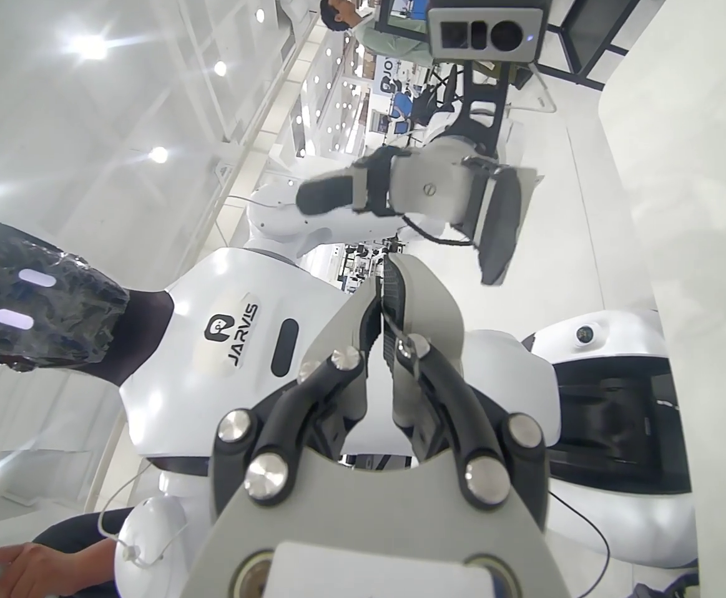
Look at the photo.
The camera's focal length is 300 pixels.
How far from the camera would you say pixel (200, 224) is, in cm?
~427.1cm
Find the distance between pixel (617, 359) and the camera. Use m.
~0.666m
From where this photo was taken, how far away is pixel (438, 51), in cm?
~16.6cm
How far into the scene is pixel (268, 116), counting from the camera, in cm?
~487.9cm
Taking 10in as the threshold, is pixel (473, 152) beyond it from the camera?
No
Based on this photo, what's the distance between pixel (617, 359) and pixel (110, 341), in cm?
~95.7cm
